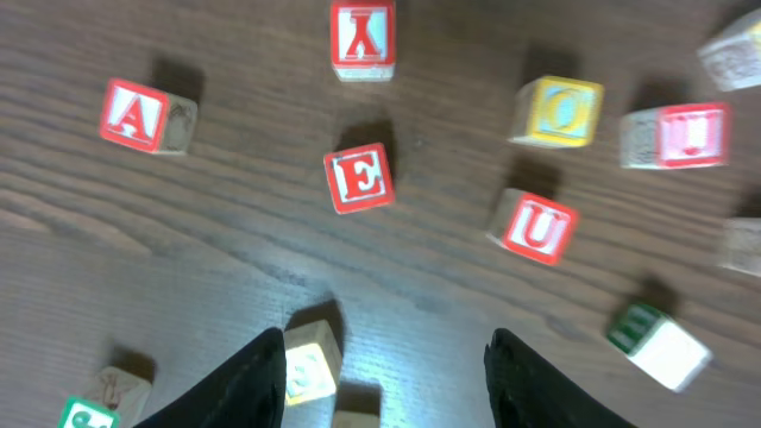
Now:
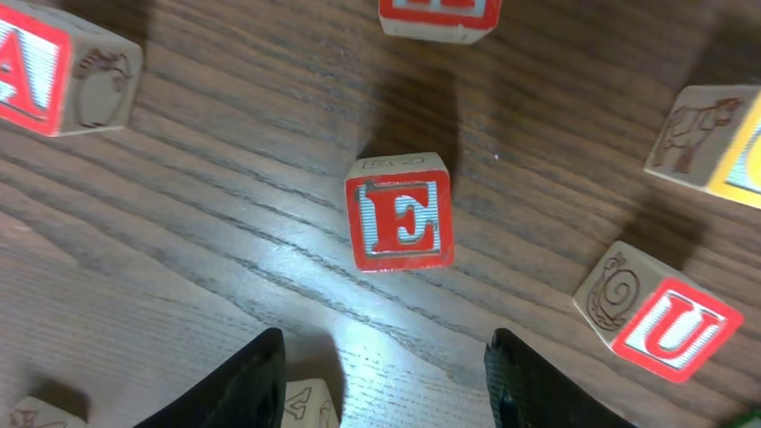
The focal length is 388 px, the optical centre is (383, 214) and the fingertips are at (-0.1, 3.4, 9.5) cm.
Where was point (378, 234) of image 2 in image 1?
[347, 187]
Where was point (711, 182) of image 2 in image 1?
[530, 131]
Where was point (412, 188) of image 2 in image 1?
[363, 156]
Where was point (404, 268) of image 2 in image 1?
[365, 206]
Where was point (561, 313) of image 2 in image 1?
[483, 245]
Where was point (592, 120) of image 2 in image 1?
[471, 115]
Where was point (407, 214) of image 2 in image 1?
[362, 173]
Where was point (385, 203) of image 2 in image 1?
[348, 167]
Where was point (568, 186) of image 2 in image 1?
[466, 156]
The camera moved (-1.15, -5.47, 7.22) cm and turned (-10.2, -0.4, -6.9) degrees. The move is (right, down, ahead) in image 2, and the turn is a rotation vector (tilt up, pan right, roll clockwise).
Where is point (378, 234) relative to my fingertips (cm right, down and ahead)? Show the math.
Same point in image 1: (347, 187)
Lens distortion: small
Without the rotation = (347, 187) rotated by (10.2, 0.4, 6.9) degrees = (357, 112)
Shift in y = 112 − 234 = -122 px
Pixels from centre = 112 − 214 = -102 px
Depth = (focal length × move down − pixels from centre × move ahead) / shift = (388 × (-5.47) − (-102) × 7.22) / (-122) = (-2122.36 − (-736.44)) / (-122) = -1385.92 / (-122) = 11.4 cm
Right of the camera = (x − centre x) × depth / focal length = (378 − 383) × 11.4 / 388 = -0.1 cm
Down from the camera = (y − centre y) × depth / focal length = (234 − 214) × 11.4 / 388 = 0.6 cm
From the fingertips = (right, down, depth) − fingertips = (-0.1, 0.6, 11.4) − (-0.1, 3.4, 9.5) = (0.0, -2.8, 1.9) cm
If I closed now, would that point be between the fingertips? no
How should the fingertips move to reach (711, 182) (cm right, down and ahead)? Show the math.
Same point in image 1: (530, 131)
Lens distortion: small
Without the rotation = (530, 131) rotated by (10.2, 0.4, 6.9) degrees = (555, 75)
Shift in x = 555 − 711 = -156 px
Pixels from centre = 555 − 383 = 172 px
Depth = (focal length × move right − pixels from centre × move ahead) / shift = (388 × (-1.15) − 172 × 7.22) / (-156) = (-446.2 − 1241.84) / (-156) = -1688.04 / (-156) = 10.8 cm
Right of the camera ≈ 9.3 cm
Down from the camera ≈ -0.9 cm
From the fingertips = (right, down, depth) − fingertips = (9.3, -0.9, 10.8) − (-0.1, 3.4, 9.5) = (9.4, -4.3, 1.3) cm
If I closed now, would that point be between the fingertips? no
